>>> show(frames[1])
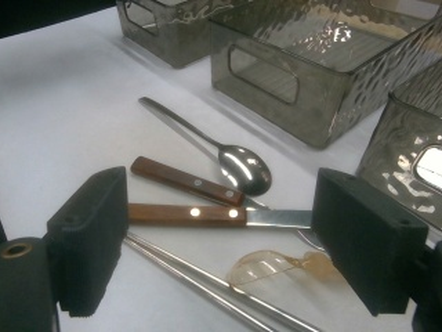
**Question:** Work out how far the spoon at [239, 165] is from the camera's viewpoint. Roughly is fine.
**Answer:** about 25 centimeters

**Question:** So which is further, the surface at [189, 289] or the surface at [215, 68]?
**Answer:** the surface at [215, 68]

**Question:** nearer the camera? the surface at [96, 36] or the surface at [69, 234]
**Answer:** the surface at [69, 234]

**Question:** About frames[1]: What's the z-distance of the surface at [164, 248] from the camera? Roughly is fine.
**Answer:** about 21 centimeters

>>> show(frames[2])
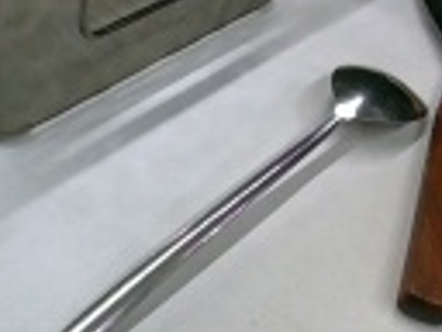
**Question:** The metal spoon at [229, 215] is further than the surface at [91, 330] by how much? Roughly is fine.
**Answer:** about 4 centimeters

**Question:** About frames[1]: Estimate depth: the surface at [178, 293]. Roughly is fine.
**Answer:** about 19 centimeters

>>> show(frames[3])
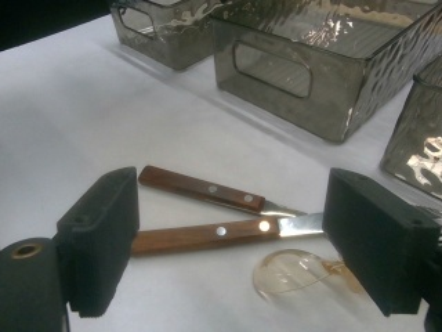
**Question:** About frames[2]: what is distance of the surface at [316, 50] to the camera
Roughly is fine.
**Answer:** about 32 centimeters

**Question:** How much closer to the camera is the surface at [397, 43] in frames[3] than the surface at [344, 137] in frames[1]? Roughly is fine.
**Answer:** 6 centimeters

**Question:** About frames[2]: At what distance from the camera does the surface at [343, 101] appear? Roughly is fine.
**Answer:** about 28 centimeters

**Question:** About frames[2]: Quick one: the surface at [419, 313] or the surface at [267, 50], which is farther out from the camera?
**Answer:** the surface at [267, 50]

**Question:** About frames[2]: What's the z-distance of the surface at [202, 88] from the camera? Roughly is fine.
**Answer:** about 29 centimeters

